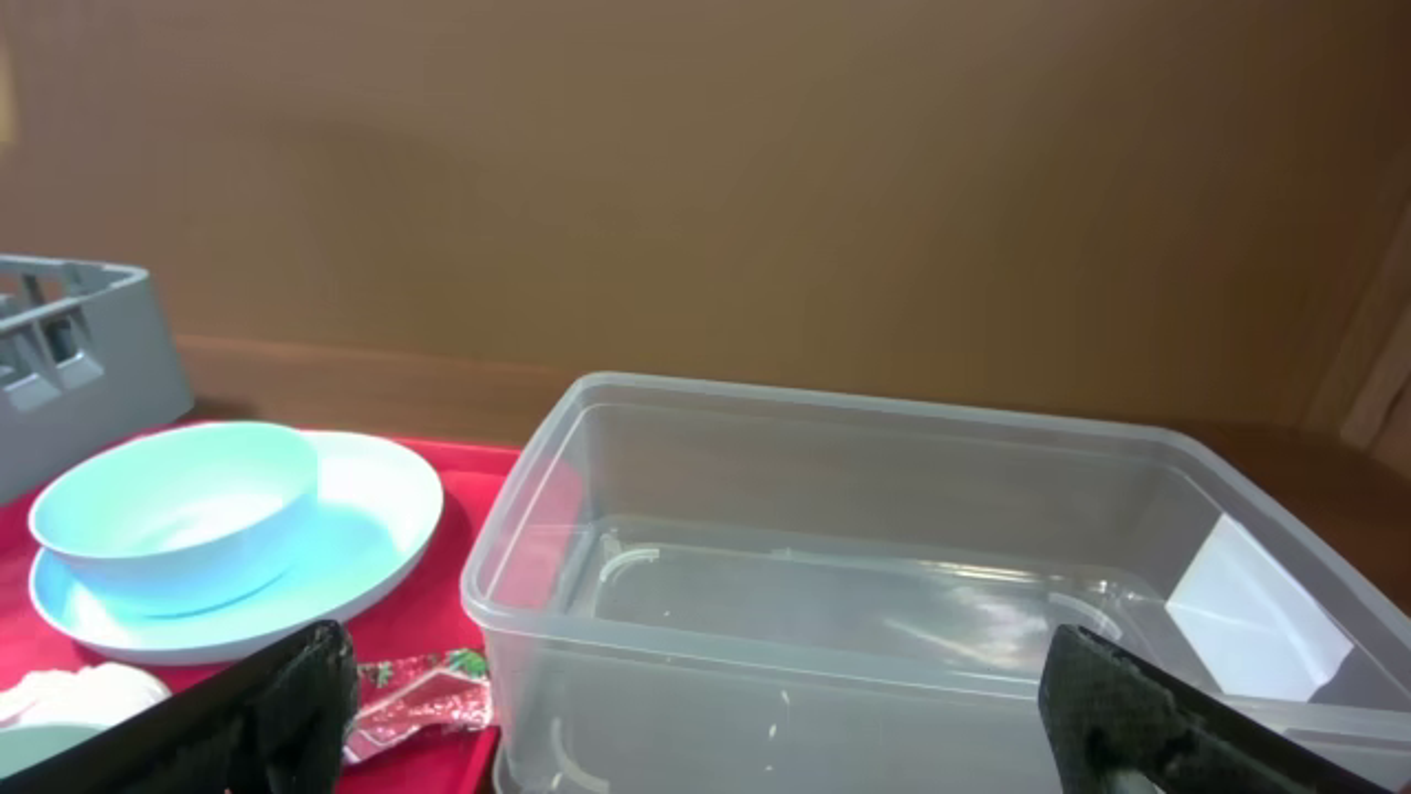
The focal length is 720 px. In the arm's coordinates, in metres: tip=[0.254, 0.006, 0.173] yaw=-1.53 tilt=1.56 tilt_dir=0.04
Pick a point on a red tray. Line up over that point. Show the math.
Red tray: pixel (413, 625)
Going straight down, the gripper lands: below the picture
Gap right in the picture ~ -0.123 m
Gap up in the picture ~ 0.185 m
Picture right, in the arm's axes = (cos(yaw), sin(yaw)) = (cos(-1.53), sin(-1.53)) = (0.041, -0.999)
Picture up, in the arm's axes = (-sin(yaw), cos(yaw)) = (0.999, 0.041)
Move = gap right * picture right + gap up * picture up = -0.123 * (0.041, -0.999) + 0.185 * (0.999, 0.041) = (0.180, 0.130) m
New position = tip + move = (0.254, 0.006) + (0.180, 0.130) = (0.434, 0.136) m
Distance to move = sqrt(0.180**2 + 0.130**2) = 0.222 m
Lined up already (within 0.02 m)? 0.222 >= 0.02, so no
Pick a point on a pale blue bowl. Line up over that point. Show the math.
Pale blue bowl: pixel (173, 521)
Going straight down, the gripper lands: below the picture
Gap right in the picture ~ -0.268 m
Gap up in the picture ~ 0.237 m
Picture right, in the arm's axes = (cos(yaw), sin(yaw)) = (cos(-1.53), sin(-1.53)) = (0.041, -0.999)
Picture up, in the arm's axes = (-sin(yaw), cos(yaw)) = (0.999, 0.041)
Move = gap right * picture right + gap up * picture up = -0.268 * (0.041, -0.999) + 0.237 * (0.999, 0.041) = (0.226, 0.277) m
New position = tip + move = (0.254, 0.006) + (0.226, 0.277) = (0.480, 0.283) m
Distance to move = sqrt(0.226**2 + 0.277**2) = 0.357 m
Lined up already (within 0.02 m)? 0.357 >= 0.02, so no
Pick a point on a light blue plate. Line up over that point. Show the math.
Light blue plate: pixel (380, 486)
Going straight down, the gripper lands: below the picture
Gap right in the picture ~ -0.178 m
Gap up in the picture ~ 0.287 m
Picture right, in the arm's axes = (cos(yaw), sin(yaw)) = (cos(-1.53), sin(-1.53)) = (0.041, -0.999)
Picture up, in the arm's axes = (-sin(yaw), cos(yaw)) = (0.999, 0.041)
Move = gap right * picture right + gap up * picture up = -0.178 * (0.041, -0.999) + 0.287 * (0.999, 0.041) = (0.279, 0.190) m
New position = tip + move = (0.254, 0.006) + (0.279, 0.190) = (0.533, 0.196) m
Distance to move = sqrt(0.279**2 + 0.190**2) = 0.338 m
Lined up already (within 0.02 m)? 0.338 >= 0.02, so no
